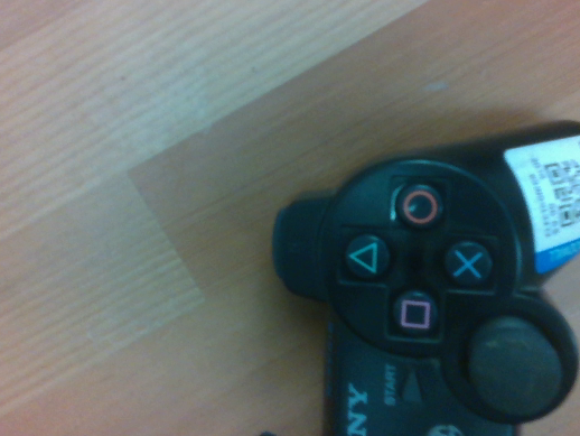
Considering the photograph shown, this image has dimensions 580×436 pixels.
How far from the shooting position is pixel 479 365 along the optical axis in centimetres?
15.0

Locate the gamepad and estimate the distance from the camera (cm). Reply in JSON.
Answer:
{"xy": [454, 313], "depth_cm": 15.3}

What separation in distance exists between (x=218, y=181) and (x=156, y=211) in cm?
2.0

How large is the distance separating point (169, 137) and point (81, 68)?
0.100 ft

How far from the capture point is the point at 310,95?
0.643ft

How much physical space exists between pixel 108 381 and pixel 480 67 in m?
0.142

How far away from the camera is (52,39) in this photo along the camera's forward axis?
19.2 centimetres

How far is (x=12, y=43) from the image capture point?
7.54 inches

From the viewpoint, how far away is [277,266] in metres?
0.166

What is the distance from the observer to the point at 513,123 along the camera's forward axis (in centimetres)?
19.9

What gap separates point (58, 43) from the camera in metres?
0.192

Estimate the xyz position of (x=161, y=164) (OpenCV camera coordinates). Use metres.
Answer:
(-0.037, -0.015, 0.196)

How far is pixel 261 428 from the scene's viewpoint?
0.672 ft

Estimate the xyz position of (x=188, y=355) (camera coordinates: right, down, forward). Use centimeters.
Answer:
(-3.0, 4.0, 20.2)

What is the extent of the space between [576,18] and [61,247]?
163 millimetres
